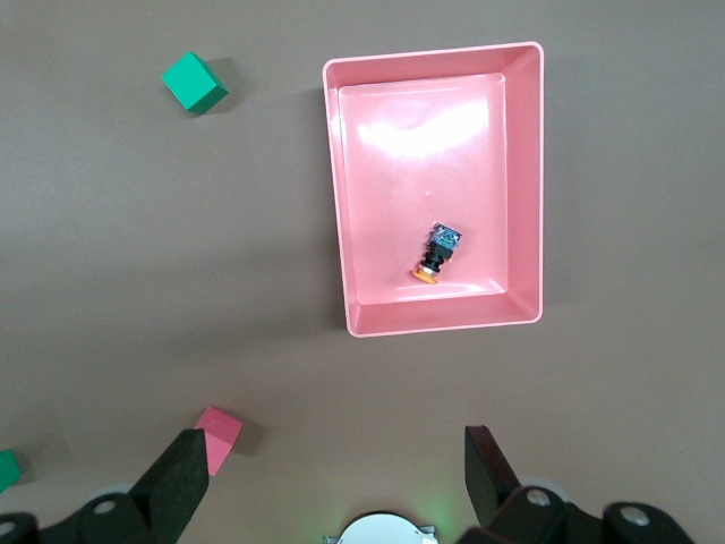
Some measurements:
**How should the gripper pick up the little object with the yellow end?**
Reach in from above and grip its middle gently.

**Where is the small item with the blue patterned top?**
It is inside the pink tray.

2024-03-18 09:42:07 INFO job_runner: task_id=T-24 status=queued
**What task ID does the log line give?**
T-24

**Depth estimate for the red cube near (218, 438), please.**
The distance between the camera and the red cube near (218, 438) comes out to 627 mm.

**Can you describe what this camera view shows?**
A glossy, rectangular container sits on a plain grey surface with a small blue, black and yellow item in it. A few coloured blocks lie around the surface. Dark gripper fingers and a white rounded part show along the bottom edge.

